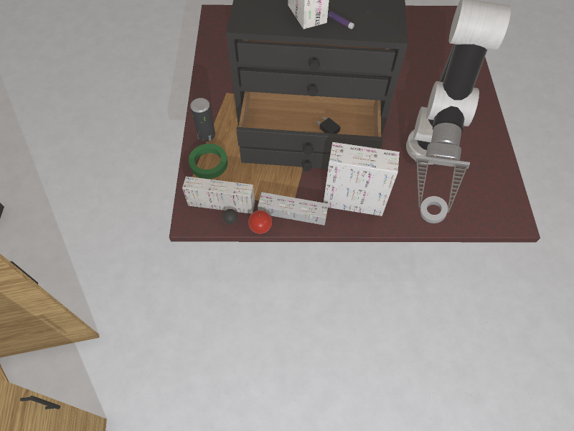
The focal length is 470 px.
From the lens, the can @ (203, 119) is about 1.3 meters away.
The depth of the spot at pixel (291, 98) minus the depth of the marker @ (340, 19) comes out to 0.2 meters.
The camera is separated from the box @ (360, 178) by 1.1 meters.
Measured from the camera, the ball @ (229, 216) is 1.2 meters away.
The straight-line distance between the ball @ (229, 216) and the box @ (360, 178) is 0.4 meters.
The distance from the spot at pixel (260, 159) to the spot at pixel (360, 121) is 0.3 meters.
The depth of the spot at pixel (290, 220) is 1.3 meters.
